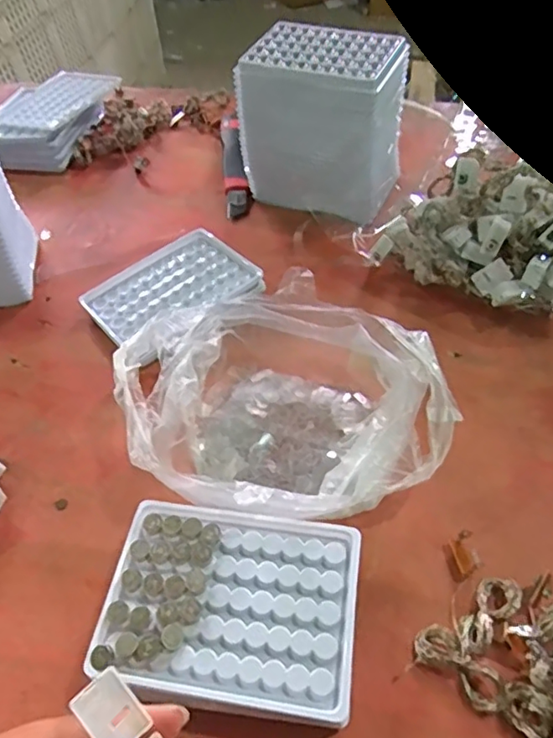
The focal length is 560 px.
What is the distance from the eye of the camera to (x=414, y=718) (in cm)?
28.6

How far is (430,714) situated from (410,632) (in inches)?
1.53

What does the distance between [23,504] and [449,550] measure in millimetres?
275

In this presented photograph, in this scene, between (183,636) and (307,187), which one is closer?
(183,636)

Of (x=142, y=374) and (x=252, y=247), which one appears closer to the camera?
(x=142, y=374)

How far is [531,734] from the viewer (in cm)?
26.8

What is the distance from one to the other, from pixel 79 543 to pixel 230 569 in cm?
11.0

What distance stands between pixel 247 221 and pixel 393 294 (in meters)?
0.169

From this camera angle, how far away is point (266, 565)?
0.308 m

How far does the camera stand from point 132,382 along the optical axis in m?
0.367

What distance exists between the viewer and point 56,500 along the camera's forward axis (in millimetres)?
374

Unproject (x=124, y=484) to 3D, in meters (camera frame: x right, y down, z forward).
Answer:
(-0.102, 0.078, 0.378)

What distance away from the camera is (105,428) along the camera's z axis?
41.0 centimetres

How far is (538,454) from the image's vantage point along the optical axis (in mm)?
377

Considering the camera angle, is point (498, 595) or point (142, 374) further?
point (142, 374)

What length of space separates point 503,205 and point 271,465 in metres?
0.278

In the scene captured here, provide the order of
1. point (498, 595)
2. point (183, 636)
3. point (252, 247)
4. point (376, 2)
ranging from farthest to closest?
point (376, 2) → point (252, 247) → point (498, 595) → point (183, 636)

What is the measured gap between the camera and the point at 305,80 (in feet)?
1.515

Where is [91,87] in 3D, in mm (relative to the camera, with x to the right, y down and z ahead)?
(-220, -335, 670)

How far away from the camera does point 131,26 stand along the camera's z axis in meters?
1.568

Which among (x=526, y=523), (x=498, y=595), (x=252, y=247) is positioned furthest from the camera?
(x=252, y=247)

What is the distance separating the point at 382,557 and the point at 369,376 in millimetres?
132

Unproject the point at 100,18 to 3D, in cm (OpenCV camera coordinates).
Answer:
(-43.8, -87.5, 140.2)
